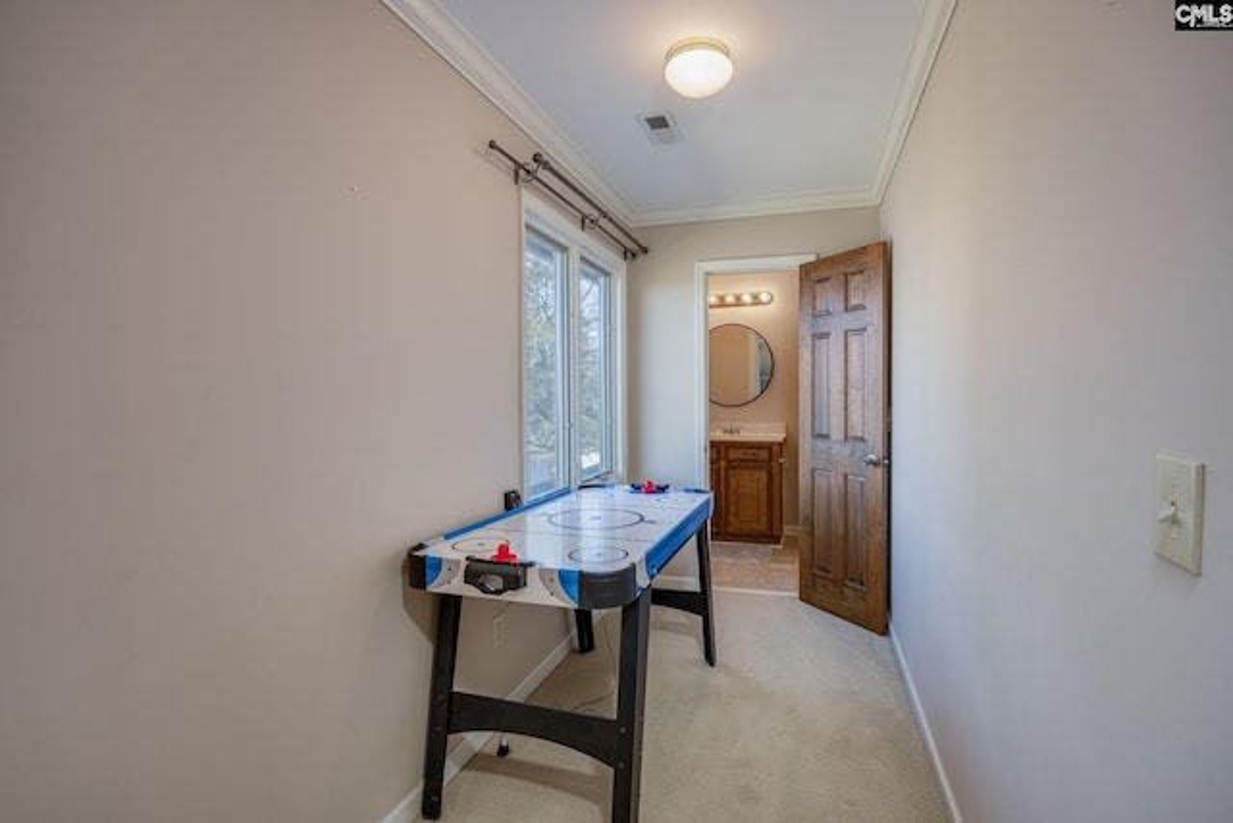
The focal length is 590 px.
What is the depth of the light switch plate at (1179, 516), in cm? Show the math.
Opposite edges: (1181, 459), (1177, 567)
Actual size ≈ 12.7 cm
Size in the image = sqrt((1181 - 1177)^2 + (567 - 459)^2) = 108 px
Distance = focal length * actual size / size in the image = 590 * 12.7 / 108 = 69.4 cm
